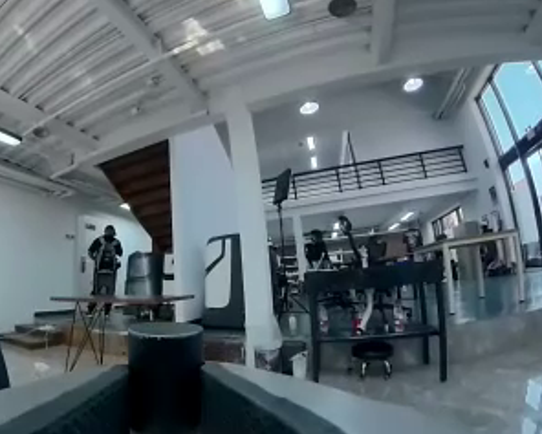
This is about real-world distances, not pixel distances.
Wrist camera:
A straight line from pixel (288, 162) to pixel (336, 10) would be 5.88 m long.
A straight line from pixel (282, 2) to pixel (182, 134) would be 2.23 m long.
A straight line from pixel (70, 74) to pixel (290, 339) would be 3.30 m long.
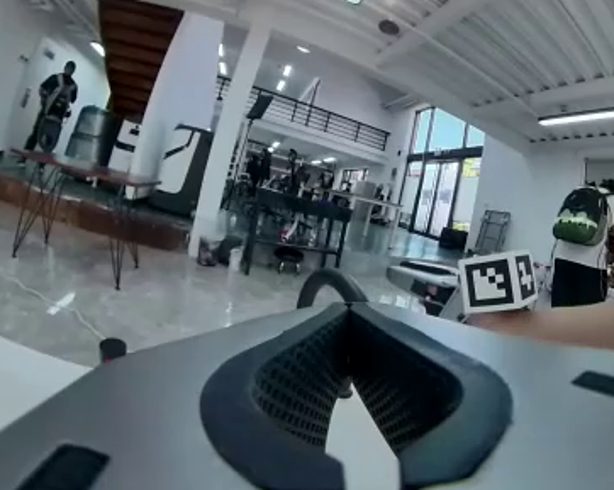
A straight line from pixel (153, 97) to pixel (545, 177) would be 6.25 m long.
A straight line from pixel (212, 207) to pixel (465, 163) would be 4.51 m long.
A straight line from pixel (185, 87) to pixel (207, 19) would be 1.05 m long.
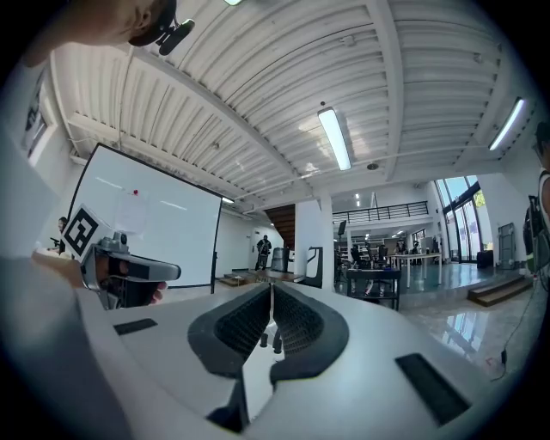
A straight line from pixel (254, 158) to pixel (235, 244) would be 3.79 m long.
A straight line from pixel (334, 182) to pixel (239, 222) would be 4.01 m long.
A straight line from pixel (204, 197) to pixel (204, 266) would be 0.68 m long.
